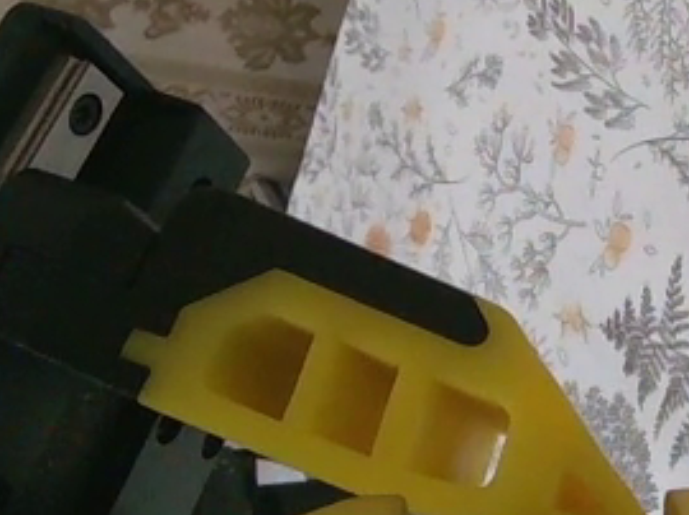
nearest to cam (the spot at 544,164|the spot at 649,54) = the spot at 649,54
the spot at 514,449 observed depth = 11.5 cm
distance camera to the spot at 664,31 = 36.6 cm
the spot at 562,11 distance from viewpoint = 42.9 cm
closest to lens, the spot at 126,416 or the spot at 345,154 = the spot at 126,416
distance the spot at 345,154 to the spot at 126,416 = 49.4 cm
